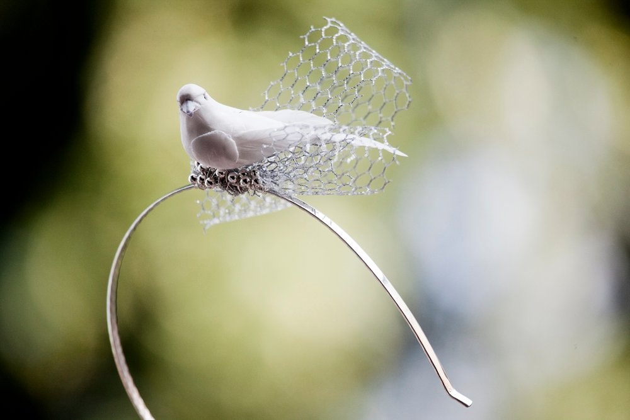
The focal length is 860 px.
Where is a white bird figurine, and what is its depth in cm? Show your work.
Location: (249, 131)
Opposite edges: (181, 125), (406, 155)
Size in pixels = sqrt((406 - 181)^2 + (155 - 125)^2) = 227 px
Physical size: about 7.9 cm
Distance from the camera = focal length * physical size / size in pixels = 860 * 7.9 / 227 = 29.9 cm
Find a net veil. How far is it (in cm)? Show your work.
Location: (319, 140)
Opposite edges: (205, 227), (389, 61)
Size in pixels = sqrt((389 - 205)^2 + (227 - 61)^2) = 248 px
Physical size: about 9.3 cm
Distance from the camera = focal length * physical size / size in pixels = 860 * 9.3 / 248 = 32.3 cm
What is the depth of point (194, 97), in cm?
30.0
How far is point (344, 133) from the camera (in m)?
0.303
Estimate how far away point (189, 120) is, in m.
0.302
